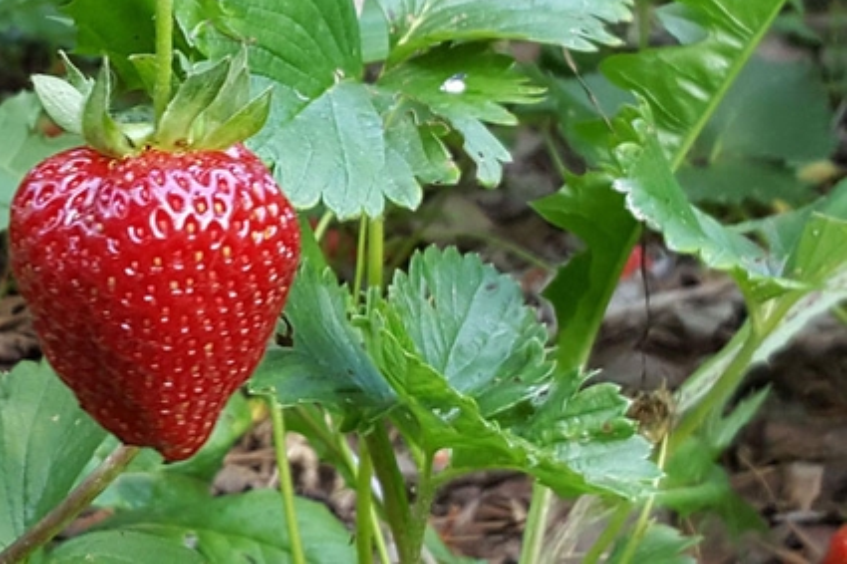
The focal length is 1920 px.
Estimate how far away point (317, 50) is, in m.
0.263
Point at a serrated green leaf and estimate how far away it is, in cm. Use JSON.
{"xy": [501, 383], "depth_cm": 25.5}
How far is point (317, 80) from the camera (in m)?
0.262
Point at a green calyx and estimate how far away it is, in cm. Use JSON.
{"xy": [180, 120], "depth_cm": 22.1}
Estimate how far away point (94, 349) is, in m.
0.221
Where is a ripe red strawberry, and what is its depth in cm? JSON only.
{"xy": [154, 282], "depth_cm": 21.5}
